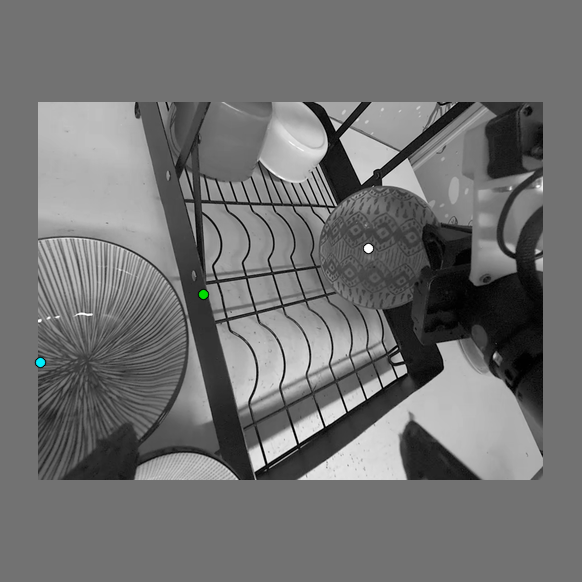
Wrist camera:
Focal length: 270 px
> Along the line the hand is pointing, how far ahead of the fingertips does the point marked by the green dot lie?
around 13.1 centimeters
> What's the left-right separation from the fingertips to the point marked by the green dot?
5.0 centimeters to the left
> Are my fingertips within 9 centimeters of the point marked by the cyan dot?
no
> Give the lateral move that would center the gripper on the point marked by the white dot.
11.4 centimeters to the right
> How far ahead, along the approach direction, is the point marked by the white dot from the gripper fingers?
around 22.0 centimeters
